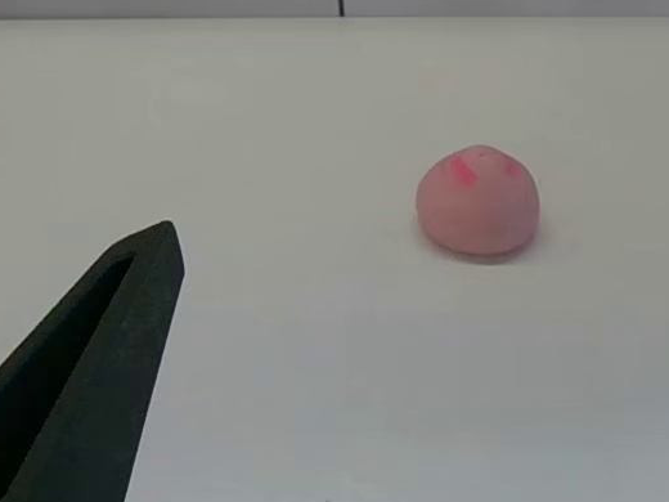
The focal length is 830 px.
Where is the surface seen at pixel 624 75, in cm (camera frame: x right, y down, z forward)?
(20.5, -12.4, 57.3)

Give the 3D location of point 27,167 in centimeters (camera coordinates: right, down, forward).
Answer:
(-18.2, -4.9, 52.0)

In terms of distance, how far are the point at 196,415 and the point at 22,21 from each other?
483mm

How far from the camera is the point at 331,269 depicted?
0.42 metres

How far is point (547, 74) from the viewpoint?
58.0 cm

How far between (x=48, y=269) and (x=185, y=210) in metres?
0.08

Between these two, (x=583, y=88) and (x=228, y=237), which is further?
(x=583, y=88)

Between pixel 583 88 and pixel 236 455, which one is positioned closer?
pixel 236 455

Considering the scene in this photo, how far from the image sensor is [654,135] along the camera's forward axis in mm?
503

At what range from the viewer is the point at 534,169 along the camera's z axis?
1.582 ft

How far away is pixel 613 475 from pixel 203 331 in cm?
19.3

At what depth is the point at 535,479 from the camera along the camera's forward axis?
0.31 m

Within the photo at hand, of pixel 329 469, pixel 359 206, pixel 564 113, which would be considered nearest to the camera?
pixel 329 469

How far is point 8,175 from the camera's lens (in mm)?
516

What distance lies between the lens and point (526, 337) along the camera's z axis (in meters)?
0.37

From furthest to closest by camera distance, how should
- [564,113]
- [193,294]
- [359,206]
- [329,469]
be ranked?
[564,113] → [359,206] → [193,294] → [329,469]

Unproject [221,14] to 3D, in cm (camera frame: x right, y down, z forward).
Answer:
(-8.9, -19.2, 69.5)

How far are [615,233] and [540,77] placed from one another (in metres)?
0.19

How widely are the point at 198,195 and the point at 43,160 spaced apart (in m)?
0.11

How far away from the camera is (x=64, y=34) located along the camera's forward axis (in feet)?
2.25

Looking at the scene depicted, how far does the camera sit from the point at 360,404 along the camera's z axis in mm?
346

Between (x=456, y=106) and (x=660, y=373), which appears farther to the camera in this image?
(x=456, y=106)
